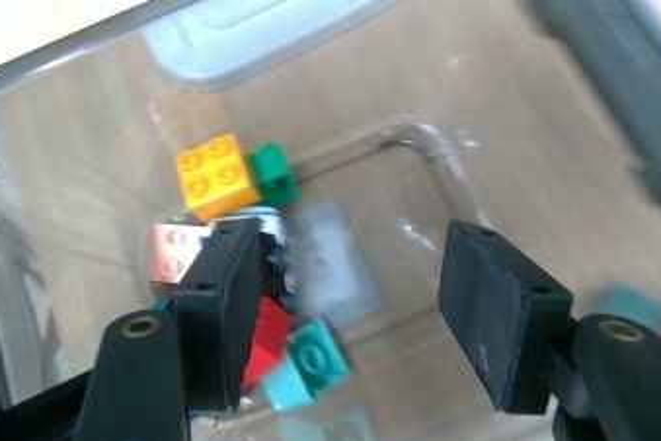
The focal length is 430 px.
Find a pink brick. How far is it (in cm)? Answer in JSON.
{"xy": [170, 252], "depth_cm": 22.9}
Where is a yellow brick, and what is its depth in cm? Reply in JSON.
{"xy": [211, 174], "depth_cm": 20.5}
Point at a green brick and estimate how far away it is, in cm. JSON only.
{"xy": [273, 174], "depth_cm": 22.2}
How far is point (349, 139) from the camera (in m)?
0.262
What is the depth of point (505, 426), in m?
0.219
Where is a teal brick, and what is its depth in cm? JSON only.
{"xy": [316, 356], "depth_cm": 21.3}
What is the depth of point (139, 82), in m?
0.284
